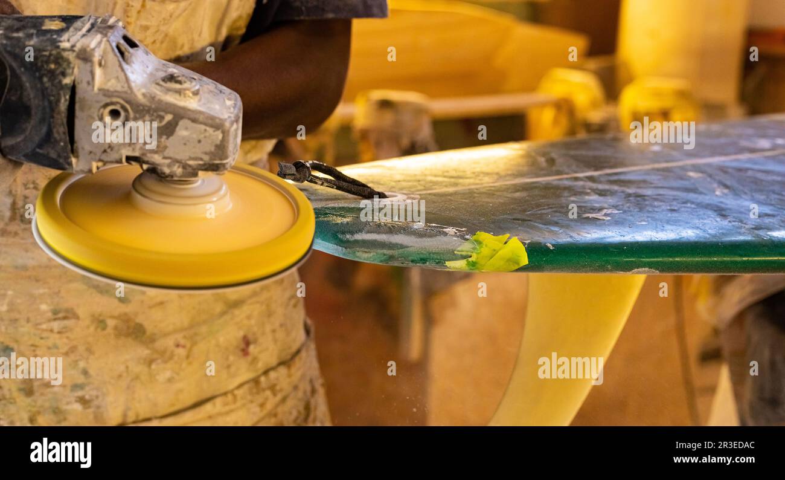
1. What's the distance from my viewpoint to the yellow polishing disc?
33.2 in
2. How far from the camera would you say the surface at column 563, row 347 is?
44.4 in
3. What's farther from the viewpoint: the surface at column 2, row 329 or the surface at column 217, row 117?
the surface at column 2, row 329
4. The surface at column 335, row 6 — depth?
42.3 in
